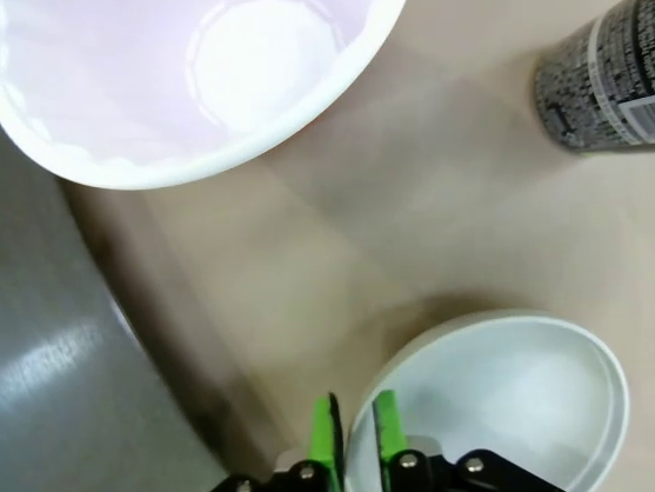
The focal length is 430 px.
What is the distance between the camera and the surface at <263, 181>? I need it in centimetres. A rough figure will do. 17
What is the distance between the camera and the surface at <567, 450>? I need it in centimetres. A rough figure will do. 16
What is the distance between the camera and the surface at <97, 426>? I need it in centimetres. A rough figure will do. 19
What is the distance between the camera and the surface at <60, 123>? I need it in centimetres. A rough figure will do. 8
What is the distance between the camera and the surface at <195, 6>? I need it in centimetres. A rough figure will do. 15
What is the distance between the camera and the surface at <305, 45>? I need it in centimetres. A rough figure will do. 16
